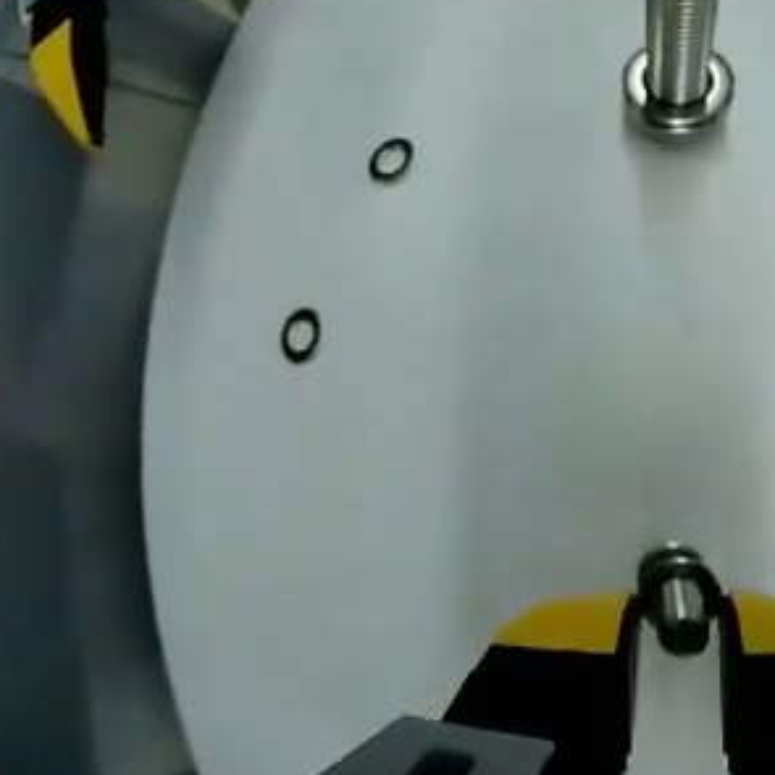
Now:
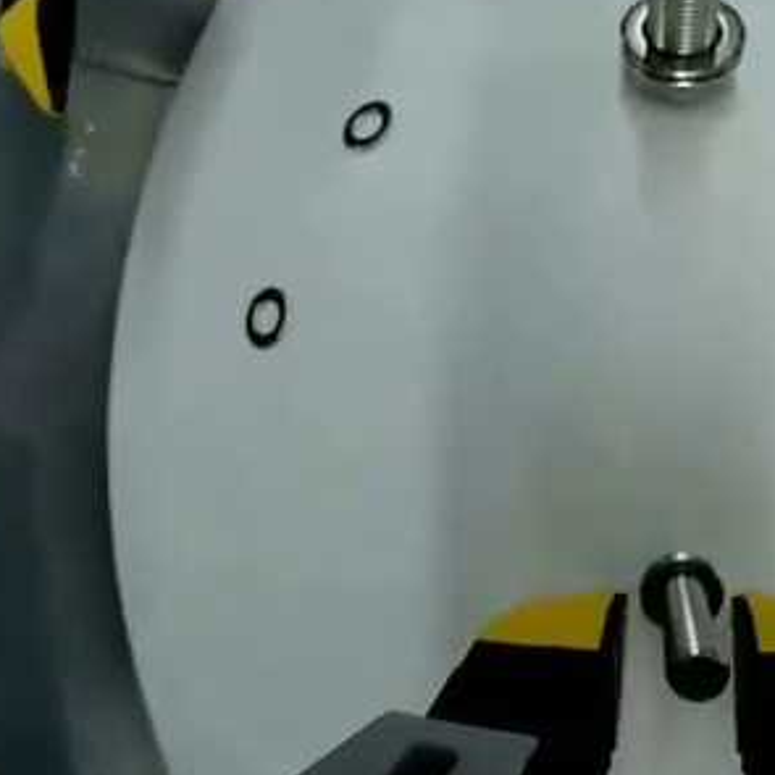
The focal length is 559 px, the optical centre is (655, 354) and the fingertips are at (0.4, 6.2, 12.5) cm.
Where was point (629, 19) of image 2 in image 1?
[629, 68]
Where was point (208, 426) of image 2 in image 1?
[244, 436]
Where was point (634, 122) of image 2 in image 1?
[634, 162]
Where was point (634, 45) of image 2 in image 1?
[634, 93]
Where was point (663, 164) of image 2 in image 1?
[660, 201]
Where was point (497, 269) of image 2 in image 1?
[511, 298]
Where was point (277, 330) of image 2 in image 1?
[311, 348]
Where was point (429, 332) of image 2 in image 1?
[450, 354]
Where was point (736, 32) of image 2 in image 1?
[726, 80]
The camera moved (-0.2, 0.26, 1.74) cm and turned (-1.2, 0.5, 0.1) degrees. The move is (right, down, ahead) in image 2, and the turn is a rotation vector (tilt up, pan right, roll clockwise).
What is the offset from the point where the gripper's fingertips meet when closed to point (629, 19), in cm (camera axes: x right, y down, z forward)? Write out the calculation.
In image 1: (629, 68)
Lens distortion: too large to triangulate
Depth by eye ≈ 14.1 cm
Right of the camera ≈ -0.7 cm
Down from the camera ≈ -9.7 cm
From the fingertips = (right, down, depth) − fingertips = (-0.7, -9.7, 14.1) − (0.4, 6.2, 12.5) = (-1.1, -15.9, 1.6) cm
Between the fingers? no
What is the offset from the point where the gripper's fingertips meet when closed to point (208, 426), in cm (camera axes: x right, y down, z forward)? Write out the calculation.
In image 1: (244, 436)
Lens distortion: too large to triangulate
Depth by eye ≈ 13.6 cm
Right of the camera ≈ -14.3 cm
Down from the camera ≈ 2.3 cm
From the fingertips = (right, down, depth) − fingertips = (-14.3, 2.3, 13.6) − (0.4, 6.2, 12.5) = (-14.7, -3.9, 1.1) cm
Between the fingers? no
